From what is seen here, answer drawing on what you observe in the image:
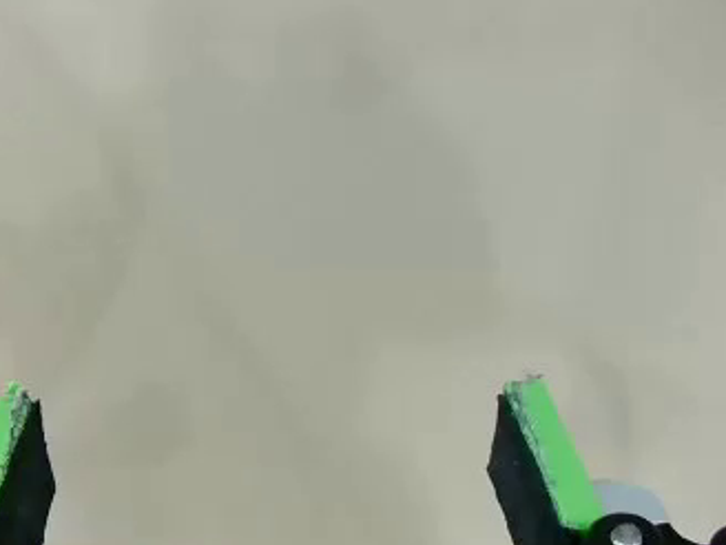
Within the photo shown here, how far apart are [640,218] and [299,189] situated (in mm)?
109

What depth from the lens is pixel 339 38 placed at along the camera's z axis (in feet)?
0.811

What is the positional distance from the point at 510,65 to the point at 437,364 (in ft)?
0.316

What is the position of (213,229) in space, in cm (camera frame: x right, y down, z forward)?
(-4.6, -1.3, 24.7)

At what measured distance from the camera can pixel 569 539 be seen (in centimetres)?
11.0

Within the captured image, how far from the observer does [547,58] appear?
0.810 feet

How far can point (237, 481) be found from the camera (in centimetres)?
24.5

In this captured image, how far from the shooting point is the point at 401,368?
0.807ft

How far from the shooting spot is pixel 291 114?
0.810 ft

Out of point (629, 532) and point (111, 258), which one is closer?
point (629, 532)

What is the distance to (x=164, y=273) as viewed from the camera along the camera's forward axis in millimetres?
246

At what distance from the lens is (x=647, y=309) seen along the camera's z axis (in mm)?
246

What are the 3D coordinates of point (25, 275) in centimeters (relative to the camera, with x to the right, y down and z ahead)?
(-11.0, 0.2, 24.6)

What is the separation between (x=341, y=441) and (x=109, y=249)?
95mm

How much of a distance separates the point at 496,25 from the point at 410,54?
0.098 feet

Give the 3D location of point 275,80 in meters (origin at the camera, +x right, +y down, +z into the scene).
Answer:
(-0.027, -0.060, 0.247)

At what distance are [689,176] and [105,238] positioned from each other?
19.0cm

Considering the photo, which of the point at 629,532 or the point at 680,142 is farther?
the point at 680,142

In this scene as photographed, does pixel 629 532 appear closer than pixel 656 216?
Yes

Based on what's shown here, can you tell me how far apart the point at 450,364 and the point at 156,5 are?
0.490 feet

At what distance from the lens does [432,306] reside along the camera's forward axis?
0.807ft
